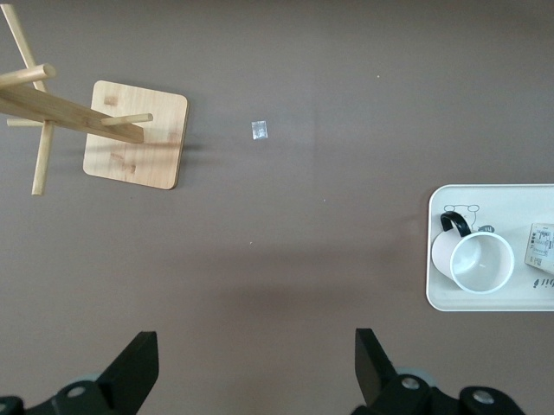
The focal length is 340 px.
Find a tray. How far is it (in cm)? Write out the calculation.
Position in the image: (505, 209)
Endpoints: (489, 185), (489, 310)
Size in the image = 310 - 185 = 125 px
True size: about 21.9 cm
Distance from the camera = focal length * true size / size in the image = 340 * 21.9 / 125 = 59.6 cm
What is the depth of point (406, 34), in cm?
54.5
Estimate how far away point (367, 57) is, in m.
0.55
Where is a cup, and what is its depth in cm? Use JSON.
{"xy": [478, 259], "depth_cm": 57.4}
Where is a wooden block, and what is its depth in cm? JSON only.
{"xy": [149, 163], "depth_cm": 56.8}
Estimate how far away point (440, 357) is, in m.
0.59
